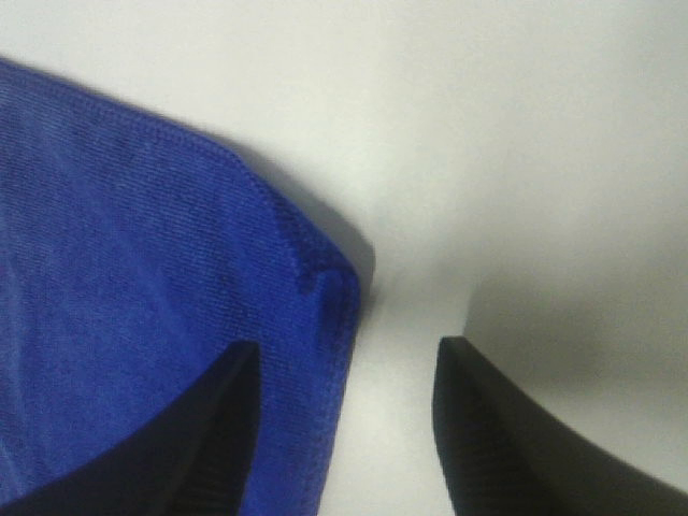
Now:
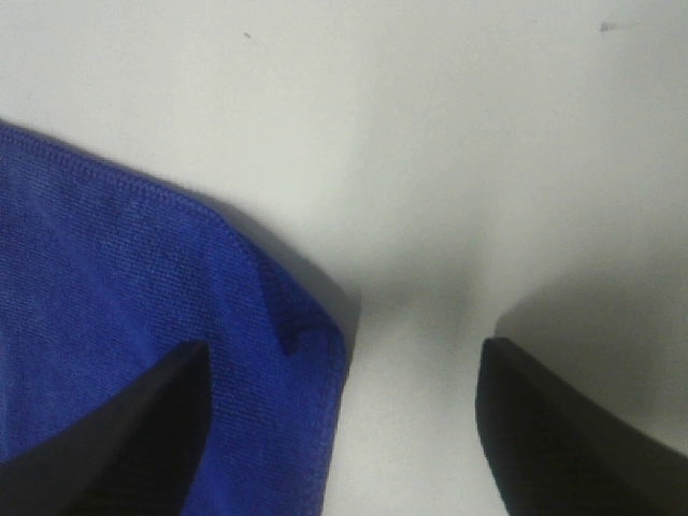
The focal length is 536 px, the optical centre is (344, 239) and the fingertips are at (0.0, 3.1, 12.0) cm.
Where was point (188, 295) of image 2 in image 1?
[202, 237]
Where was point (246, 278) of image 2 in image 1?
[261, 220]
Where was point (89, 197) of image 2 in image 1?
[103, 138]
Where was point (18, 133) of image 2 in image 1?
[30, 74]
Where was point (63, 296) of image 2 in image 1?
[76, 240]
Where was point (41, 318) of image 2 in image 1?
[53, 262]
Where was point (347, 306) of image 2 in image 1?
[363, 247]
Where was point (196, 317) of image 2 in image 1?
[209, 260]
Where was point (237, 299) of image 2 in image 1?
[251, 242]
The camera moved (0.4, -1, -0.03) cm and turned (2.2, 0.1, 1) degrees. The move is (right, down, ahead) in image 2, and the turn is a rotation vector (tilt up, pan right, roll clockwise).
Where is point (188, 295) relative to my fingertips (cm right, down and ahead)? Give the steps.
In image 1: (202, 237)
Lens distortion: small
Without the rotation = (202, 237) rotated by (-2.2, -0.1, -1) degrees = (201, 260)
Shift in y = 260 − 295 = -35 px
Pixels from centre = 260 − 239 = 21 px
Depth = (focal length × move down − pixels from centre × move ahead) ÷ shift = (536 × (-1) − 21 × (-0.03)) ÷ (-35) = (-536 − (-0.63)) ÷ (-35) = -535.37 ÷ (-35) = 15.3 cm
Right of the camera = (x − centre x) × depth ÷ focal length = (188 − 344) × 15.3 ÷ 536 = -4.5 cm
Down from the camera = (y − centre y) × depth ÷ focal length = (295 − 239) × 15.3 ÷ 536 = 1.6 cm
Offset = (right, down, depth) − fingertips = (-4.5, 1.6, 15.3) − (0.0, 3.1, 12.0) = (-4.5, -1.5, 3.3) cm
Is that point where the fingertips would close? no
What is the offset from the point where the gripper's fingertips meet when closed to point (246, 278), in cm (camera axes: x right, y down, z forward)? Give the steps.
In image 1: (261, 220)
Lens distortion: small
Without the rotation = (261, 220) rotated by (-2.2, -0.1, -1) degrees = (260, 242)
Shift in y = 242 − 278 = -36 px
Pixels from centre = 242 − 239 = 3 px
Depth = (focal length × move down − pixels from centre × move ahead) ÷ shift = (536 × (-1) − 3 × (-0.03)) ÷ (-36) = (-536 − (-0.09)) ÷ (-36) = -535.91 ÷ (-36) = 14.9 cm
Right of the camera = (x − centre x) × depth ÷ focal length = (246 − 344) × 14.9 ÷ 536 = -2.7 cm
Down from the camera = (y − centre y) × depth ÷ focal length = (278 − 239) × 14.9 ÷ 536 = 1.1 cm
Offset = (right, down, depth) − fingertips = (-2.7, 1.1, 14.9) − (0.0, 3.1, 12.0) = (-2.7, -2.0, 2.9) cm
Is that point where the fingertips would close? no
